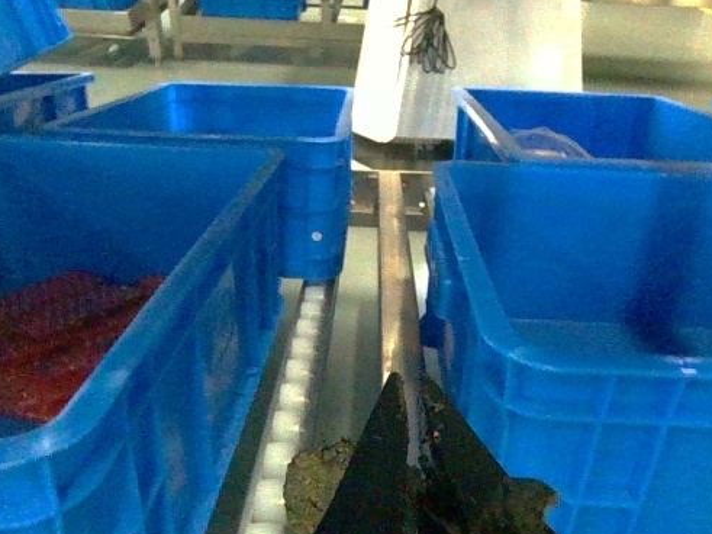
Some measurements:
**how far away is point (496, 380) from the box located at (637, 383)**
5.7 centimetres

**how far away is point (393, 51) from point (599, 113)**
50.2 centimetres

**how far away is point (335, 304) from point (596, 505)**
42.2 centimetres

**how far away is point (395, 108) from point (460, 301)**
103.6 centimetres

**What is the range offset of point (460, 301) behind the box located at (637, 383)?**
8.4 centimetres

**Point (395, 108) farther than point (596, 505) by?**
102.2 centimetres

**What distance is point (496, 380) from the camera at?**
26.0 centimetres

